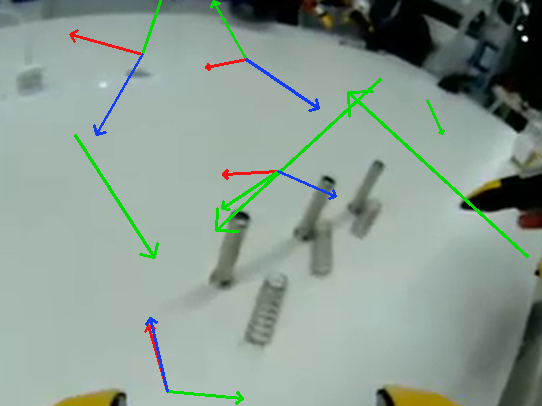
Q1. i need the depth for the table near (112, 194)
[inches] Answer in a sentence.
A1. The range from the camera to the table near (112, 194) is 10.2 inches.

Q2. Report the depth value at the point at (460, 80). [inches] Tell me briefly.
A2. The depth of the point at (460, 80) is 54.6 inches.

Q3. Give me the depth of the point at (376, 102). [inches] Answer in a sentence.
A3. From the viewpoint of this photo, the point at (376, 102) is 27.2 inches away.

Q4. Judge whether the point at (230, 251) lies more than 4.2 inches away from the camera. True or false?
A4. true

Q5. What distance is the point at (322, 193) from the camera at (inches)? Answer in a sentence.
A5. By my estimate, the point at (322, 193) is 10.0 inches from the camera.

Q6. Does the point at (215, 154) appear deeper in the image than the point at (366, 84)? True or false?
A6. false

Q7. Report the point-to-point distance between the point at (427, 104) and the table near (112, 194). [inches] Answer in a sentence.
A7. The table near (112, 194) lies at a distance from the point at (427, 104) of about 36.0 inches.

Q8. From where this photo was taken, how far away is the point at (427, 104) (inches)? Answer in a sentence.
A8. The distance from the camera to the point at (427, 104) comes out to 35.5 inches.

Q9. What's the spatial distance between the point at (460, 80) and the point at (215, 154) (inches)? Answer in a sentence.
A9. The segment joining the point at (460, 80) and the point at (215, 154) has a length of 59.8 inches.

